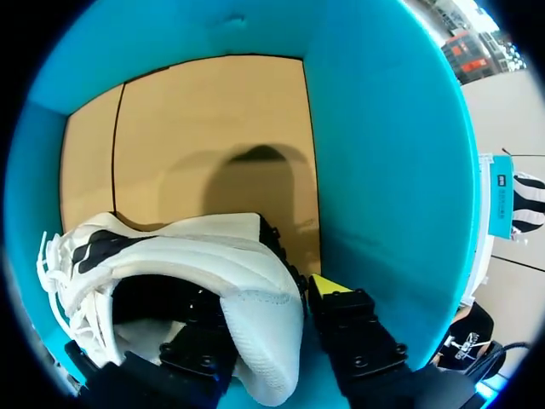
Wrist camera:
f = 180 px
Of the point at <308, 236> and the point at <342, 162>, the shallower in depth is the point at <342, 162>.
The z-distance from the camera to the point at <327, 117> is 12.5 cm.
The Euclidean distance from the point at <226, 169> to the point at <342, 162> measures 9.3 cm.
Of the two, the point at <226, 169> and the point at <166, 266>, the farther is the point at <226, 169>.
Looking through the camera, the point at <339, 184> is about 12.5 cm away.
